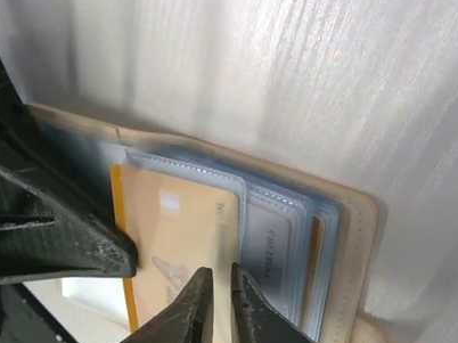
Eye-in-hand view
Taken left-right from the claw, the yellow credit card seen at (181,223) is located 15 mm left.
Moving straight along its axis, the tool tip reaches the level of the yellow credit card seen at (181,223) after 20 mm.
